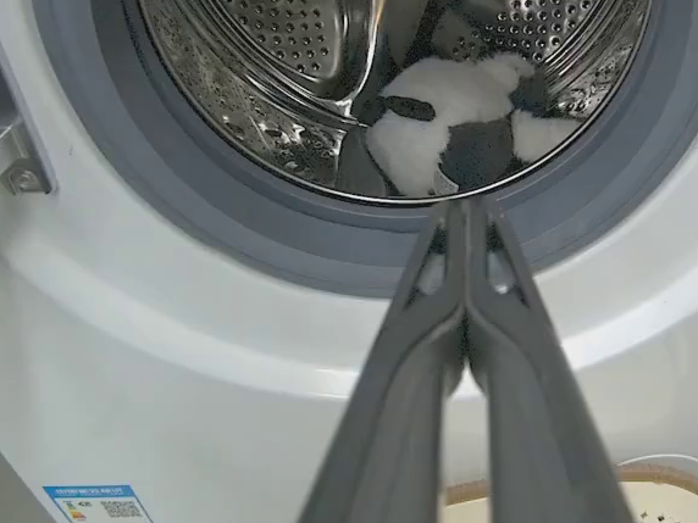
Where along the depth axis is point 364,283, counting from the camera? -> 39.1cm
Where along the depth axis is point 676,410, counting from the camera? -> 42.4cm
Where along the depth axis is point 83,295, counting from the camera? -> 40.0cm
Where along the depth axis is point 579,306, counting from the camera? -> 38.5cm
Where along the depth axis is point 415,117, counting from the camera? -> 55.0cm
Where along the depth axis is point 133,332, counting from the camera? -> 41.4cm
